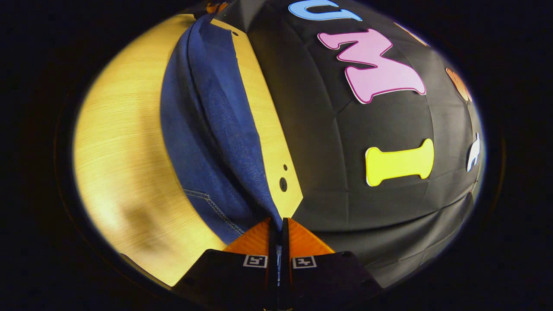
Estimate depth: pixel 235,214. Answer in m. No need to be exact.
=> 0.15 m
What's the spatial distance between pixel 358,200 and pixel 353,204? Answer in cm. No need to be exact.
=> 4 cm
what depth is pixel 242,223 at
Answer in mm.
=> 144 mm
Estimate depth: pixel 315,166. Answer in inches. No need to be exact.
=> 21 in
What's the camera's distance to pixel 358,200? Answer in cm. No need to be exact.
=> 48 cm
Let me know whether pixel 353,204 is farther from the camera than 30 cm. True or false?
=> true
